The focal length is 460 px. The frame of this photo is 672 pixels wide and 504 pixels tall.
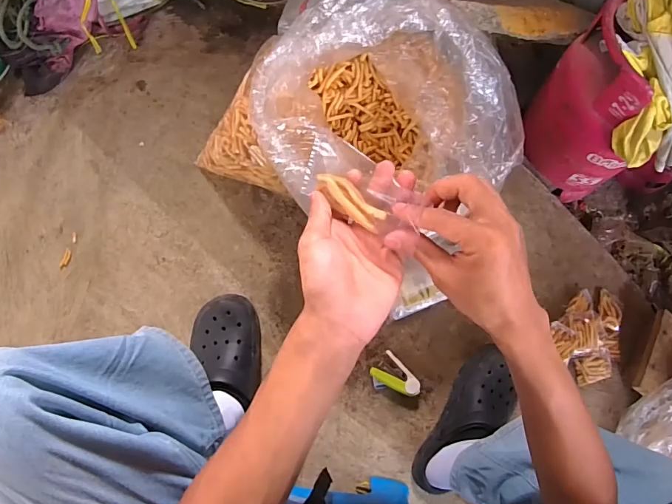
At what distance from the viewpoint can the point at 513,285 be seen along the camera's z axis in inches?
12.75

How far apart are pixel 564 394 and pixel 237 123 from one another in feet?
1.965

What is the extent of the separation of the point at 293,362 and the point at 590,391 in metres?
0.708

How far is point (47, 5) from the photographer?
73.7 cm

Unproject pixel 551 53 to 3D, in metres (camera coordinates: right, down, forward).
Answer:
(0.504, -0.442, 0.885)

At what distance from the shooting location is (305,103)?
1.894ft

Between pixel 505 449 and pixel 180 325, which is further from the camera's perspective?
pixel 180 325

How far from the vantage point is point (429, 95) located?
2.004 feet

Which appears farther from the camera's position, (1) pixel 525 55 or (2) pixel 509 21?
(1) pixel 525 55

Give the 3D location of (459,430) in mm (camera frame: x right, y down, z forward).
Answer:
(195, 281, 655)

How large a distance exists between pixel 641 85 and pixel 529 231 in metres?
0.407

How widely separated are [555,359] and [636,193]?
79.7cm

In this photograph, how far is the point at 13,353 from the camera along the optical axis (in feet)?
1.006

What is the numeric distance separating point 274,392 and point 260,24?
2.787 feet

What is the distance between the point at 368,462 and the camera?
2.357 feet

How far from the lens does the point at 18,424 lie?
0.831 ft

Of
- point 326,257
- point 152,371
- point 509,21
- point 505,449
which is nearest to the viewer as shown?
point 326,257

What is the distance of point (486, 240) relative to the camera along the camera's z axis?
308mm

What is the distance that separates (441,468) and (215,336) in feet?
1.349

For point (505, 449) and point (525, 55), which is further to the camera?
point (525, 55)

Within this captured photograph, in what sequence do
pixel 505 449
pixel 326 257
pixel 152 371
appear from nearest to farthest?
pixel 326 257 → pixel 152 371 → pixel 505 449

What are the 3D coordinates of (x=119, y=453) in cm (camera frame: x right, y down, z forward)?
(-17.4, 17.1, 31.9)

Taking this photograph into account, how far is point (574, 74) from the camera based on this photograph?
1.980 feet
